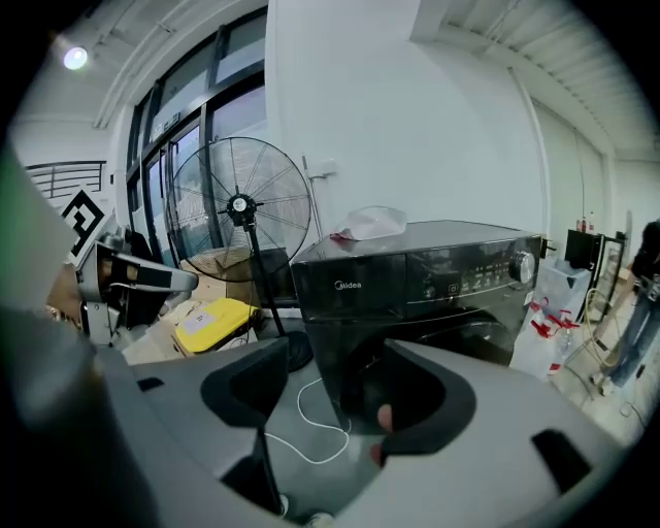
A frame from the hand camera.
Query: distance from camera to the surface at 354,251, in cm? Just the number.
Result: 29.0
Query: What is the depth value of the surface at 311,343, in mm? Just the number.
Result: 333
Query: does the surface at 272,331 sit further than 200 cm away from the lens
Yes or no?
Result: No.
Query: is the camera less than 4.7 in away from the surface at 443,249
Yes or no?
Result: No.
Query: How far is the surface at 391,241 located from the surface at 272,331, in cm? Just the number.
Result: 143.5
